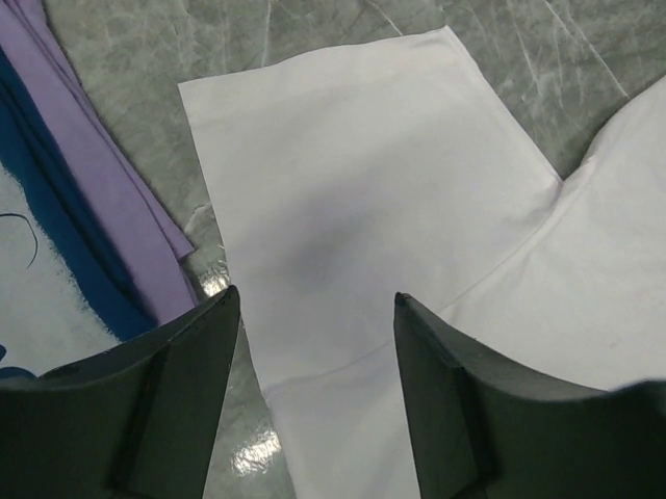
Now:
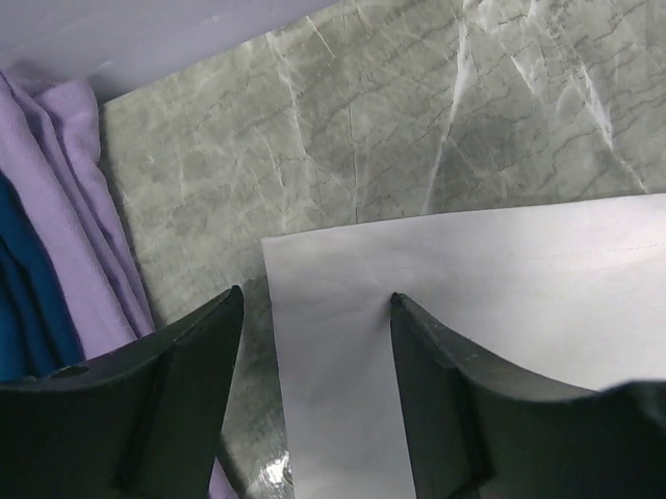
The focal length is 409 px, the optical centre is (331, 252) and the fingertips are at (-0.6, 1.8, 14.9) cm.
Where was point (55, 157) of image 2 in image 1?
[18, 15]
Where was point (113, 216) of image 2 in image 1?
[64, 60]
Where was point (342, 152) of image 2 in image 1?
[211, 10]
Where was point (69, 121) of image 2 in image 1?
out of view
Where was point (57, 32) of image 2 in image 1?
out of view
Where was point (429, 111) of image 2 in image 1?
out of view
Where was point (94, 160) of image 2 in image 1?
[44, 22]
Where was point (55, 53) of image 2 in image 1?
out of view
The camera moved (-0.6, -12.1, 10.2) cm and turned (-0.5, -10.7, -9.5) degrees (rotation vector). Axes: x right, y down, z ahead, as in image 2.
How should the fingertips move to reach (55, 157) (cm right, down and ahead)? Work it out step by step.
In image 1: (18, 15)
Lens distortion: small
Without the rotation = (18, 15) rotated by (0.5, 10.7, 9.5) degrees = (161, -3)
Parallax in y = -3 - 157 = -160 px
Pixels from centre = -3 - 252 = -255 px
Depth = (focal length * move down - pixels from centre * move ahead) / parallax = (409 * (-12.1) - (-255) * 10.2) / (-160) = (-4948.9 - (-2601)) / (-160) = -2347.9 / (-160) = 14.7 cm
Right of the camera ~ -10.1 cm
Down from the camera ~ -3.5 cm
Offset = (right, down, depth) - fingertips = (-10.1, -3.5, 14.7) - (-0.6, 1.8, 14.9) = (-9.5, -5.3, -0.2) cm
If I closed now, would that point be between the fingertips? no
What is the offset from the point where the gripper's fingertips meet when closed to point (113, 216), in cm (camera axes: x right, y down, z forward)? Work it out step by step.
In image 1: (64, 60)
Lens distortion: small
Without the rotation = (64, 60) rotated by (0.5, 10.7, 9.5) degrees = (192, 41)
Parallax in y = 41 - 216 = -175 px
Pixels from centre = 41 - 252 = -211 px
Depth = (focal length * move down - pixels from centre * move ahead) / parallax = (409 * (-12.1) - (-211) * 10.2) / (-175) = (-4948.9 - (-2152.2)) / (-175) = -2796.7 / (-175) = 16.0 cm
Right of the camera = (x - centre x) * depth / focal length = (113 - 331) * 16.0 / 409 = -8.5 cm
Down from the camera = (y - centre y) * depth / focal length = (216 - 252) * 16.0 / 409 = -1.4 cm
Offset = (right, down, depth) - fingertips = (-8.5, -1.4, 16.0) - (-0.6, 1.8, 14.9) = (-7.9, -3.2, 1.1) cm
If I closed now, would that point be between the fingertips? no
